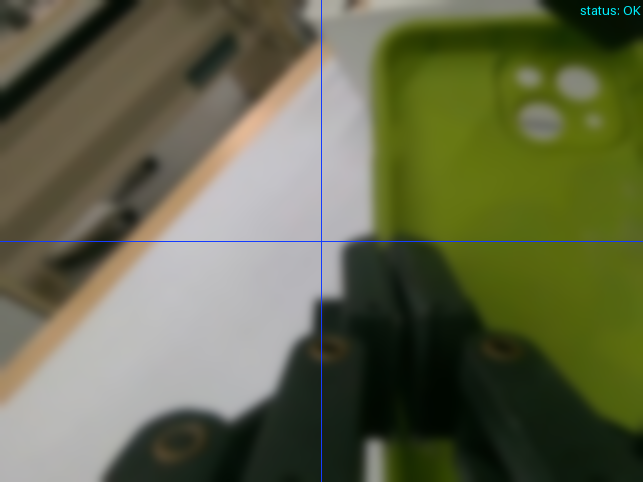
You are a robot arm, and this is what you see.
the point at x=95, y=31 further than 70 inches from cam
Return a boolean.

False

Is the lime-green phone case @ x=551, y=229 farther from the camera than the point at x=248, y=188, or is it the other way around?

The point at x=248, y=188

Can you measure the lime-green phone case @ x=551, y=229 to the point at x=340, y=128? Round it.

Around 13 inches

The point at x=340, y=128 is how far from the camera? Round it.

Around 16 inches

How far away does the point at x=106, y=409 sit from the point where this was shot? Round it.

Around 13 inches

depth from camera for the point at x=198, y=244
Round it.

Around 16 inches

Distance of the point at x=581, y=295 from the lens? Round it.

Around 4 inches

